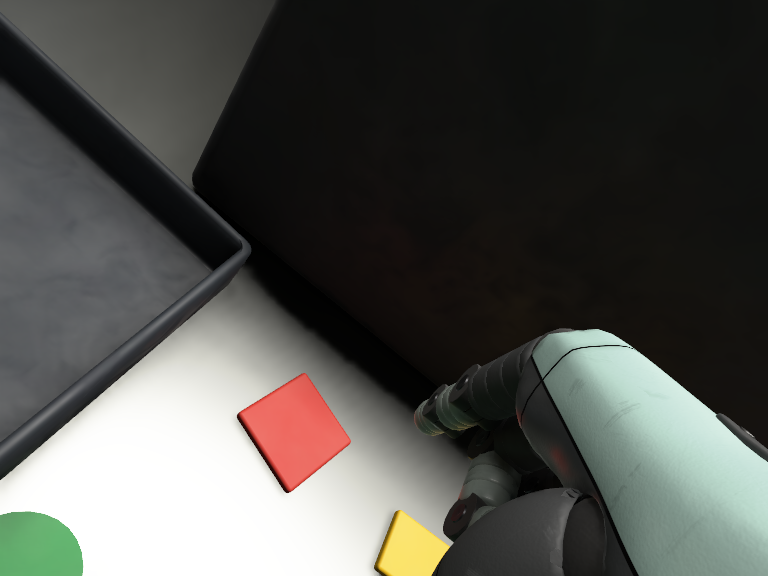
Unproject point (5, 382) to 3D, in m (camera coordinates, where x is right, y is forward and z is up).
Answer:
(-0.231, 0.333, -0.058)

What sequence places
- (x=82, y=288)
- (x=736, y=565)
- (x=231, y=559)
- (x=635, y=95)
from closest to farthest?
(x=736, y=565), (x=635, y=95), (x=231, y=559), (x=82, y=288)

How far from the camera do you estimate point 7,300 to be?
35.6 cm

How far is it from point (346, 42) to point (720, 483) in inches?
13.28

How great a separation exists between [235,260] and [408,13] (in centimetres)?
21.0

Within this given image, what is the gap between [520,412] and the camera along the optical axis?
12.4 centimetres

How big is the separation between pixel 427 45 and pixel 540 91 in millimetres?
74

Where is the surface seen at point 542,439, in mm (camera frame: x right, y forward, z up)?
(33, 114, -32)

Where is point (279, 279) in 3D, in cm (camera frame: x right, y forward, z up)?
(-9.5, 49.7, 0.8)

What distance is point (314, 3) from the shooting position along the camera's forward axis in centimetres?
34.2

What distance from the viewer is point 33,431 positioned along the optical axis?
28.9 centimetres

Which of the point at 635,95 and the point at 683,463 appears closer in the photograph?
the point at 683,463

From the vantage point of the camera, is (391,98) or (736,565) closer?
(736,565)

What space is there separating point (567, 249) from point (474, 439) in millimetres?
234

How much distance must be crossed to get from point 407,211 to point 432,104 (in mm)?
86

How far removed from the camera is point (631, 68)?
0.983 ft

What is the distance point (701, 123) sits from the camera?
304 millimetres

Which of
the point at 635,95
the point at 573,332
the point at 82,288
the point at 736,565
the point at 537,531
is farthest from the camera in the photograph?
the point at 82,288

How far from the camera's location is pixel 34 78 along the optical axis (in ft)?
1.382

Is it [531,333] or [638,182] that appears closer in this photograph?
[638,182]

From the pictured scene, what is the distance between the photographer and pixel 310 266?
489mm

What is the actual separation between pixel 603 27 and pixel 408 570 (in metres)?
0.389

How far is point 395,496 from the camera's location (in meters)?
0.453
